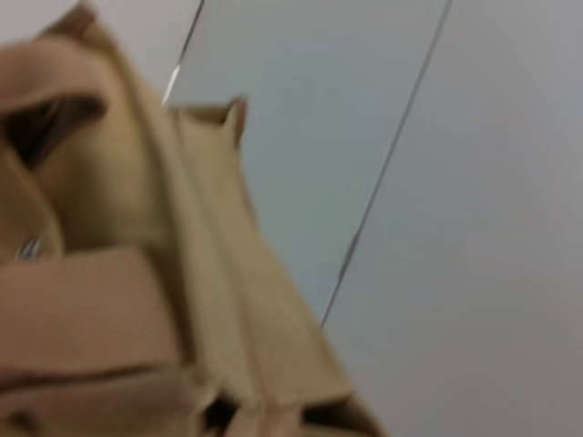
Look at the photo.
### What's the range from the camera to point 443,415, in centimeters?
approx. 44.4 cm

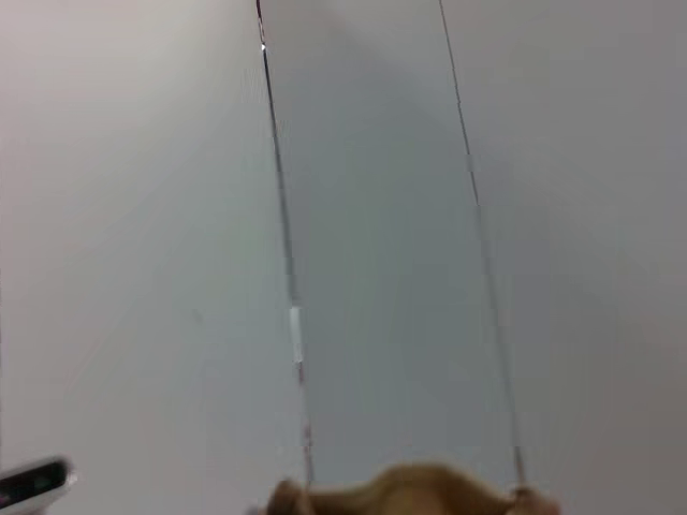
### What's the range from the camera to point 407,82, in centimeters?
approx. 79.0 cm

